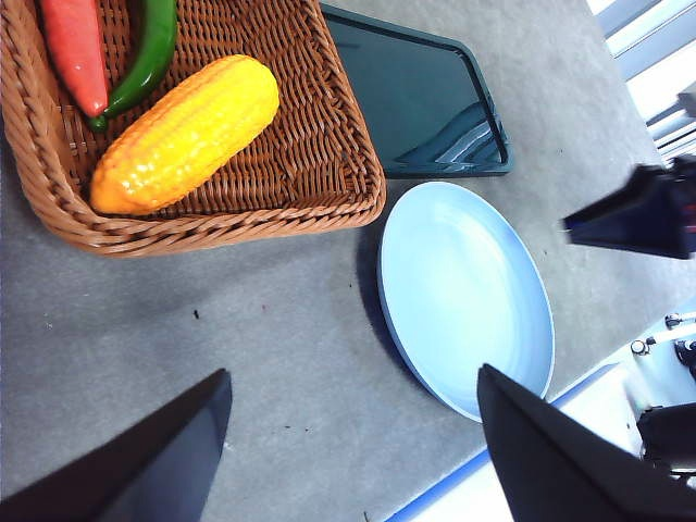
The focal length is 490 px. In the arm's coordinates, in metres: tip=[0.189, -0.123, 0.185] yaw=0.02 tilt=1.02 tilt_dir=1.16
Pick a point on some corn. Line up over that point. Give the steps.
Corn: pixel (221, 108)
Spot straight below the gripper: (166, 465)
Gap right in the image ≈ -0.024 m, ignoring height (the point only appears right of the landing spot because of the viewpoint)
Gap up in the image ≈ 0.170 m
Image right, in the arm's axes = (cos(yaw), sin(yaw)) = (cos(0.02), sin(0.02)) = (1.000, 0.020)
Image up, in the arm's axes = (-sin(yaw), cos(yaw)) = (-0.020, 1.000)
Move = gap right · image right + gap up · image up = -0.024 · (1.000, 0.020) + 0.170 · (-0.020, 1.000) = (-0.027, 0.170) m
Target = tip + move = (0.189, -0.123) + (-0.027, 0.170) = (0.162, 0.047) m
Length of the move = √((-0.027)² + 0.170²) = 0.172 m
Already lined up (within 0.02 m)? 0.172 ≥ 0.02, so no
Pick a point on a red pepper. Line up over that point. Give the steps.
Red pepper: pixel (71, 21)
Spot straight below the gripper: (166, 465)
Gap right in the image ≈ -0.101 m
Gap up in the image ≈ 0.195 m
Image right, in the arm's axes = (cos(yaw), sin(yaw)) = (cos(0.02), sin(0.02)) = (1.000, 0.020)
Image up, in the arm's axes = (-sin(yaw), cos(yaw)) = (-0.020, 1.000)
Move = gap right · image right + gap up · image up = -0.101 · (1.000, 0.020) + 0.195 · (-0.020, 1.000) = (-0.105, 0.193) m
Target = tip + move = (0.189, -0.123) + (-0.105, 0.193) = (0.084, 0.070) m
Length of the move = √((-0.105)² + 0.193²) = 0.220 m
Already lined up (within 0.02 m)? 0.220 ≥ 0.02, so no
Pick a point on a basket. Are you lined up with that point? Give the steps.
Basket: pixel (308, 176)
Spot straight below the gripper: (166, 465)
Gap right in the image ≈ 0.051 m
Gap up in the image ≈ 0.183 m
Image right, in the arm's axes = (cos(yaw), sin(yaw)) = (cos(0.02), sin(0.02)) = (1.000, 0.020)
Image up, in the arm's axes = (-sin(yaw), cos(yaw)) = (-0.020, 1.000)
Move = gap right · image right + gap up · image up = 0.051 · (1.000, 0.020) + 0.183 · (-0.020, 1.000) = (0.047, 0.184) m
Target = tip + move = (0.189, -0.123) + (0.047, 0.184) = (0.236, 0.061) m
Length of the move = √(0.047² + 0.184²) = 0.190 m
Lined up (within 0.02 m)? 0.190 ≥ 0.02, so no
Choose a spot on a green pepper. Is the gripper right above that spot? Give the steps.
Green pepper: pixel (146, 73)
Spot straight below the gripper: (166, 465)
Gap right in the image ≈ -0.061 m
Gap up in the image ≈ 0.196 m
Image right, in the arm's axes = (cos(yaw), sin(yaw)) = (cos(0.02), sin(0.02)) = (1.000, 0.020)
Image up, in the arm's axes = (-sin(yaw), cos(yaw)) = (-0.020, 1.000)
Move = gap right · image right + gap up · image up = -0.061 · (1.000, 0.020) + 0.196 · (-0.020, 1.000) = (-0.065, 0.195) m
Target = tip + move = (0.189, -0.123) + (-0.065, 0.195) = (0.124, 0.072) m
Length of the move = √((-0.065)² + 0.195²) = 0.206 m
Lined up (within 0.02 m)? 0.206 ≥ 0.02, so no
